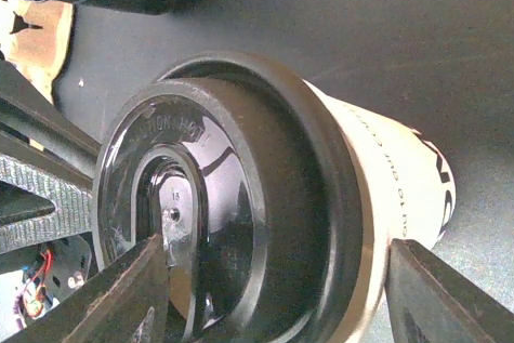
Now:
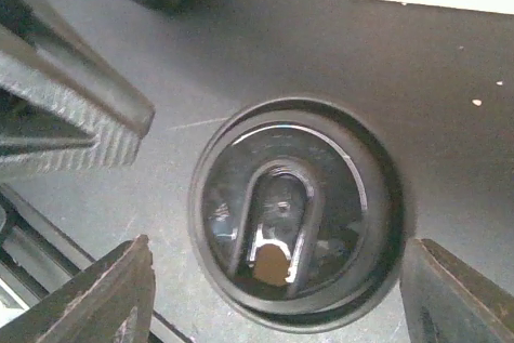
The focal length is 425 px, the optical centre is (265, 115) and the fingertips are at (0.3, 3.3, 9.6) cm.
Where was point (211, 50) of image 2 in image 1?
[225, 39]
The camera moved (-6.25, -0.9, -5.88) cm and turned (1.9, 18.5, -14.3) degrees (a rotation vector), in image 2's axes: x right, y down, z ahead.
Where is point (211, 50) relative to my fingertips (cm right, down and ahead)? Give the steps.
Match in image 1: (225, 39)
Lens distortion: small
With the camera's turn undone = (225, 39) rotated by (-1.9, -18.5, 14.3) degrees = (100, 22)
Shift in x = 100 − 211 = -111 px
Pixels from centre = 100 − 265 = -165 px
Depth = (focal length × move right − pixels from centre × move ahead) / shift = (425 × (-6.25) − (-165) × (-5.88)) / (-111) = (-2656.25 − 970.2) / (-111) = -3626.45 / (-111) = 32.7 cm
Right of the camera = (x − centre x) × depth / focal length = (211 − 265) × 32.7 / 425 = -4.2 cm
Down from the camera = (y − centre y) × depth / focal length = (50 − 115) × 32.7 / 425 = -5.0 cm
Offset = (right, down, depth) − fingertips = (-4.2, -5.0, 32.7) − (0.3, 3.3, 9.6) = (-4.5, -8.3, 23.1) cm
Between the fingers? no
